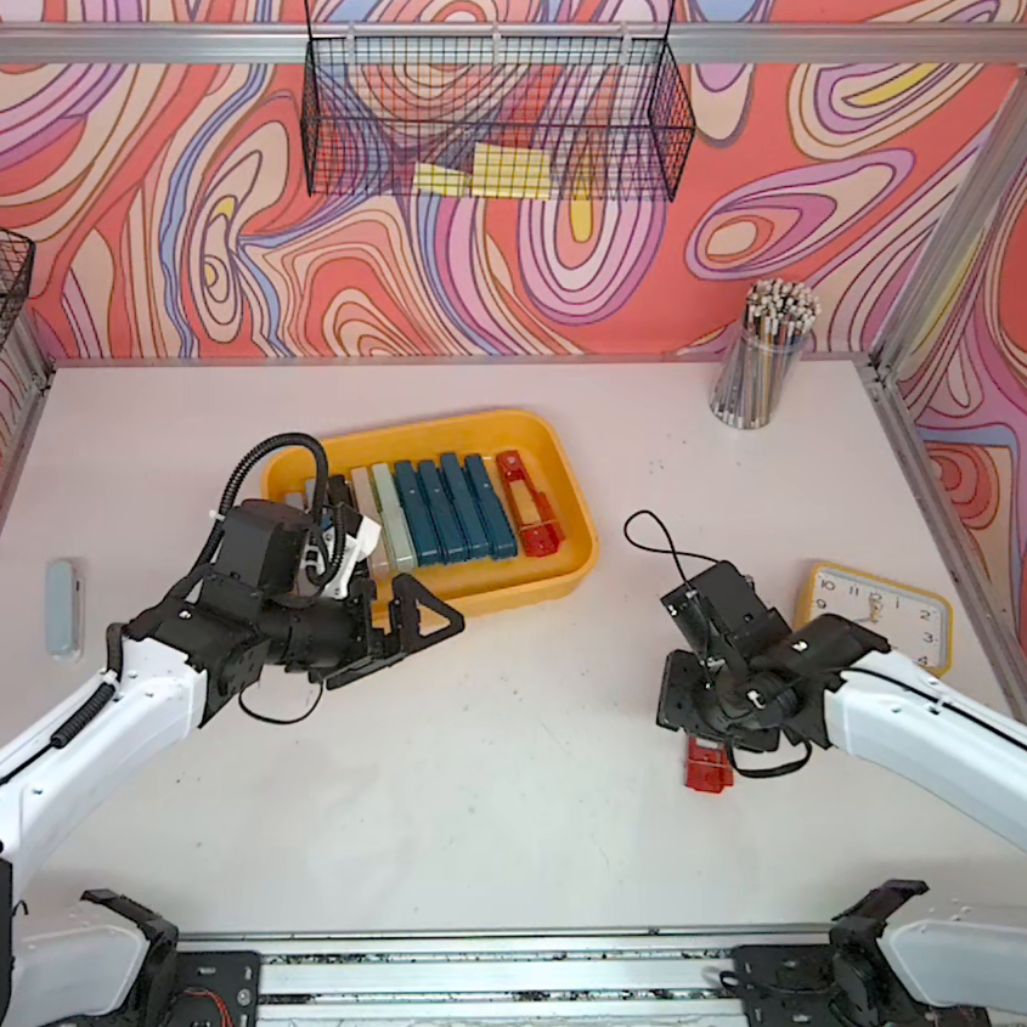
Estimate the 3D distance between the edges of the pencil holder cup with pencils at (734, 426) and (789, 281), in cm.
19.9
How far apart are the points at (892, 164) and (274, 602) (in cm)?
88.2
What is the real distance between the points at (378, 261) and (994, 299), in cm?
74.2
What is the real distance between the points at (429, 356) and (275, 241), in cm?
27.5
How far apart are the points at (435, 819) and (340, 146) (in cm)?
73.1
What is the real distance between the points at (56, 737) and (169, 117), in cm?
74.1
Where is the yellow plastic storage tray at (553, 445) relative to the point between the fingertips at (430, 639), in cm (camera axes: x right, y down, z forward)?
14.7, -17.5, 25.5
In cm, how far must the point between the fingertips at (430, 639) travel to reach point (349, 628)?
10.2
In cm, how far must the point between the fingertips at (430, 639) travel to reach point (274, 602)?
16.8
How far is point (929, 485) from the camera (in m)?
1.156
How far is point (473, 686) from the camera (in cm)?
93.4
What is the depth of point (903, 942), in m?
0.628
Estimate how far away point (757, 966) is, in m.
0.759
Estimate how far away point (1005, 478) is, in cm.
102.5
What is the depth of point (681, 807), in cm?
85.8
